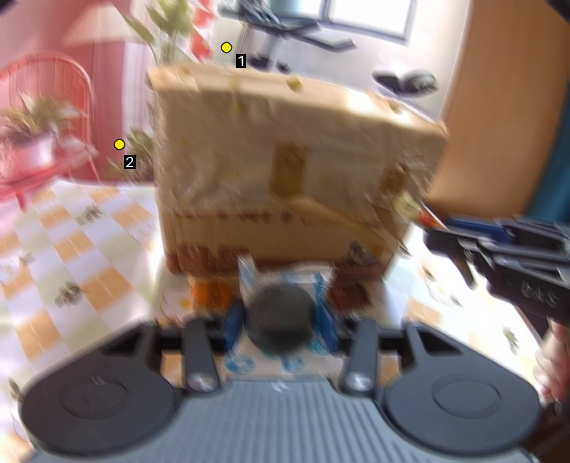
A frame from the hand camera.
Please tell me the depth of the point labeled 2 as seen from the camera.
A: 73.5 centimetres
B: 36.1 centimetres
A
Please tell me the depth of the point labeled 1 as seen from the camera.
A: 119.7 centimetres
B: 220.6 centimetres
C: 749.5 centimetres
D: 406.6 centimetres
A
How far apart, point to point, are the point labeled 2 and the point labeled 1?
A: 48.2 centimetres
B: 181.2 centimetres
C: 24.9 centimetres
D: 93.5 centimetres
D
